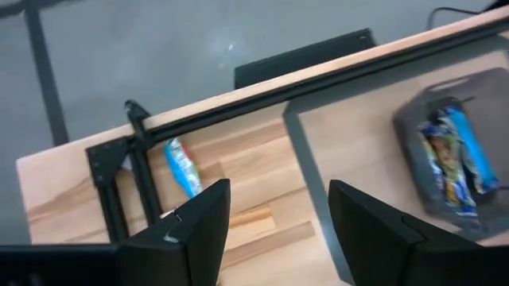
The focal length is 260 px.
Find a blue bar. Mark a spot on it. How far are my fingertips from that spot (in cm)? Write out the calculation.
Where the fingertips would meet: pixel (280, 190), depth ≈ 11.0 cm
Blue bar: pixel (184, 168), depth ≈ 36.9 cm
Ahead = object depth - fingertip depth = 36.9 - 11.0 = 25.9 cm
Right of the fingertips ≈ -11.4 cm
Down from the fingertips ≈ 1.3 cm
Straight-line distance = sqrt(ahead^2 + right^2 + down^2) = sqrt(25.9^2 + (-11.4)^2 + 1.3^2) = 28.3 cm
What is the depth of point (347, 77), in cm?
40.2
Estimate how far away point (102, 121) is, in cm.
124.7
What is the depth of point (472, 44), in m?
0.431
